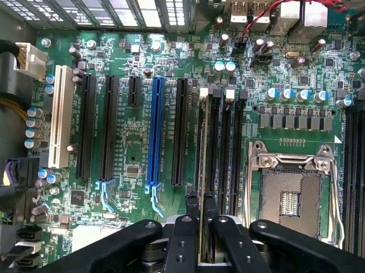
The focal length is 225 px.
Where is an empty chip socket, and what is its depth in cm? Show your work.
Position in the image: (290, 199)
Opposite edges: (245, 188), (337, 193)
Size in the image = sqrt((337 - 245)^2 + (193 - 188)^2) = 92 px
True size: about 7.6 cm
Depth = focal length * true size / size in the image = 225 * 7.6 / 92 = 18.6 cm
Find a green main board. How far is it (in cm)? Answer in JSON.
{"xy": [128, 147], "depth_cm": 19.7}
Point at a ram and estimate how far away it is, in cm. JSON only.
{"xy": [202, 165], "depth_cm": 18.3}
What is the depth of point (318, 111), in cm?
19.0
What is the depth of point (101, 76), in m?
0.199
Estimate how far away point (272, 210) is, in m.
0.187
